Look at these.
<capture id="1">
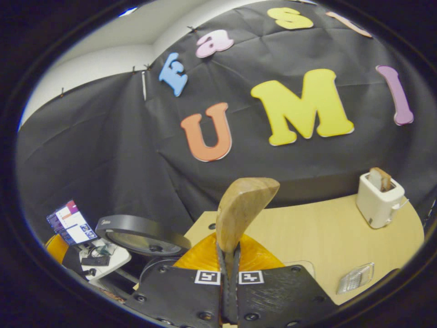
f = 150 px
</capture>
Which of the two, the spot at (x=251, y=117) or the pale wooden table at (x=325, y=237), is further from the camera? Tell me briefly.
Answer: I think the spot at (x=251, y=117).
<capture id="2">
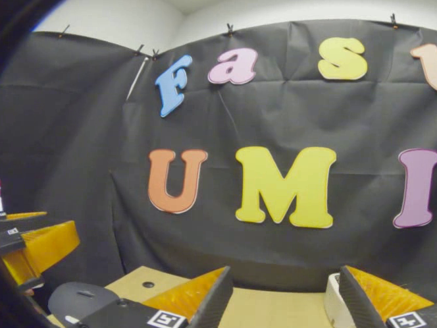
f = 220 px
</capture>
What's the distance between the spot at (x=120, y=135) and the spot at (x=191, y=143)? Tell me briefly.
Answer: Approximately 21.1 inches.
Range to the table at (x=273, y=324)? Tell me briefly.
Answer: Around 18.7 inches.
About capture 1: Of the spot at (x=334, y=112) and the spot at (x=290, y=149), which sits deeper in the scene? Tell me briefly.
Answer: The spot at (x=290, y=149), by depth.
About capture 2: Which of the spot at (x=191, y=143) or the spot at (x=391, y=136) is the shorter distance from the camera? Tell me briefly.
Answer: The spot at (x=391, y=136) is nearer the lens.
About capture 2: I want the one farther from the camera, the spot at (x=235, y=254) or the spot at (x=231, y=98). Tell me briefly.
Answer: That would be the spot at (x=231, y=98).
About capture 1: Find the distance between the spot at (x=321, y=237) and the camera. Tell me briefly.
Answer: The depth is 14.9 inches.
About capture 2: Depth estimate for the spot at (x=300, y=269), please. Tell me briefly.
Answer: 24.6 inches or so.
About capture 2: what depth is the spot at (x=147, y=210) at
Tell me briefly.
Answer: Depth: 38.9 inches.
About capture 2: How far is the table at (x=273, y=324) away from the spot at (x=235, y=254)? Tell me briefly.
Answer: Straight line: 13.2 inches.
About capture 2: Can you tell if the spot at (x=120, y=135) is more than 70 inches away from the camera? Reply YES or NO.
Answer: NO
